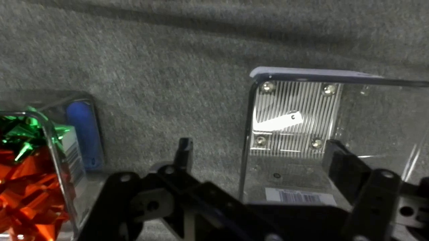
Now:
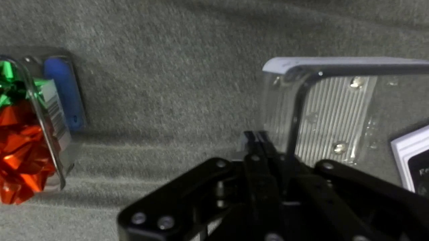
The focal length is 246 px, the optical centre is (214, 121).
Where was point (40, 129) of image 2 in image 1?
[56, 176]
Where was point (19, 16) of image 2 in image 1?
[47, 63]
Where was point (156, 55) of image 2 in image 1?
[175, 98]
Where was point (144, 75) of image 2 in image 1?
[162, 117]
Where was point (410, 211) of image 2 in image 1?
on the gripper
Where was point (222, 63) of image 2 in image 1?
[241, 106]
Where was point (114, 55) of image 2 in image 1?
[133, 98]
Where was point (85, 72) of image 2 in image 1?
[105, 114]
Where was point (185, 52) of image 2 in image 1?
[203, 94]
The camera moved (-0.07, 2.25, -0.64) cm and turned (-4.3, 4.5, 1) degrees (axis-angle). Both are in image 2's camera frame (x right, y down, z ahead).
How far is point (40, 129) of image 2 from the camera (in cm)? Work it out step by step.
Same point in image 1: (56, 176)
Lens distortion: small
Without the rotation = (56, 176) rotated by (4.3, -4.5, -1) degrees = (31, 162)
Shift in y = 162 - 129 = 33 px
Pixels from centre = 162 - 121 = 41 px
Depth = (focal length * move down - pixels from centre * move ahead) / shift = (246 * 2.25 - 41 * (-0.64)) / 33 = (553.5 - (-26.24)) / 33 = 579.74 / 33 = 17.6 cm
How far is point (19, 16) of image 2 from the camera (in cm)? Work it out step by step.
Same point in image 1: (47, 63)
Lens distortion: small
Without the rotation = (47, 63) rotated by (4.3, -4.5, -1) degrees = (12, 42)
Shift in y = 42 - 16 = 26 px
Pixels from centre = 42 - 121 = -79 px
Depth = (focal length * move down - pixels from centre * move ahead) / shift = (246 * 2.25 - (-79) * (-0.64)) / 26 = (553.5 - 50.56) / 26 = 502.94 / 26 = 19.3 cm
